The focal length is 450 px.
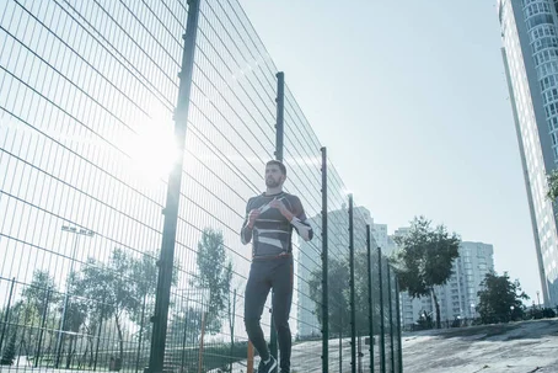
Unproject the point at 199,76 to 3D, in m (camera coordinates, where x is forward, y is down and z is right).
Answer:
(4.76, -1.17, -0.85)

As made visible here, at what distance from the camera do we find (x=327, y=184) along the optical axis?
8584 millimetres

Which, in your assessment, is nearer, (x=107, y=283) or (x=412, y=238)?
(x=107, y=283)

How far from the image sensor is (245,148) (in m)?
5.77

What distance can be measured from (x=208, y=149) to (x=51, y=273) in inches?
84.2

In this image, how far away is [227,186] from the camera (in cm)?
526

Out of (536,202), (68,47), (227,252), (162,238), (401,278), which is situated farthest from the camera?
(536,202)

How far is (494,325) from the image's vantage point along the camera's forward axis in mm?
32435

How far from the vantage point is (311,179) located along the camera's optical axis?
8.12 metres

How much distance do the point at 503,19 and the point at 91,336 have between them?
89212 millimetres

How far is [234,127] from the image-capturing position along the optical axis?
5475 millimetres

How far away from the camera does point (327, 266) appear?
7773mm

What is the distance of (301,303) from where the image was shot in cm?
742

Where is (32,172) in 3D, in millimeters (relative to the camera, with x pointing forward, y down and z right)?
(2929, -90, -1648)

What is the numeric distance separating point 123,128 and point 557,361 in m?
19.3

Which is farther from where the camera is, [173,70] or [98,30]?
[173,70]

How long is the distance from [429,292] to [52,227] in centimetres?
4779

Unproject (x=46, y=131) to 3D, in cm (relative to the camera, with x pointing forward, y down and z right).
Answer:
(304, -38, -162)

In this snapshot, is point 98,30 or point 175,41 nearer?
point 98,30

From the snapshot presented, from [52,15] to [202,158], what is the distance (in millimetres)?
1948

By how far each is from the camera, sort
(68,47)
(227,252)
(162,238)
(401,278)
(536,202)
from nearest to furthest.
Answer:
(68,47) < (162,238) < (227,252) < (401,278) < (536,202)

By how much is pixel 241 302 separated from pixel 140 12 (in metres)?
3.24

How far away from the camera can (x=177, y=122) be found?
4.21 metres
